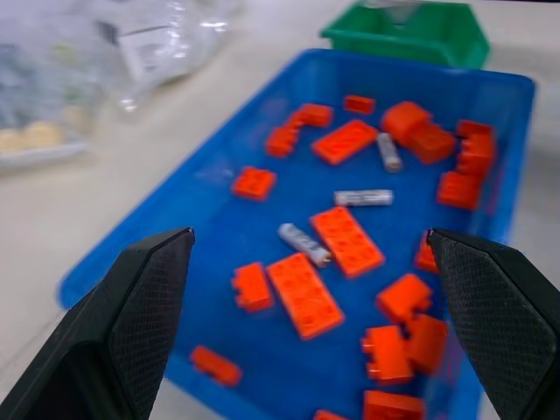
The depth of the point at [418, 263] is 24.5 cm.
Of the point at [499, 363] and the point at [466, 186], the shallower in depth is the point at [499, 363].
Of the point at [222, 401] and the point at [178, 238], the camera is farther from the point at [222, 401].
